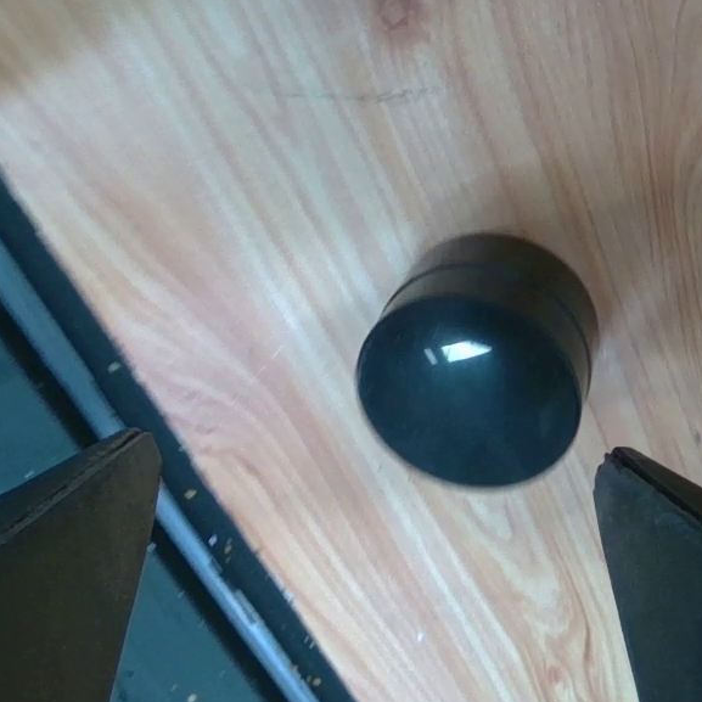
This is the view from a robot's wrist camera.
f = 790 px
[request] Estimate the black compact's real width, not how big it looks in the image. I need it in mm.
[reply] about 43 mm
[request] Guess how far the black compact is from the lens. I need it in mm.
[reply] about 145 mm
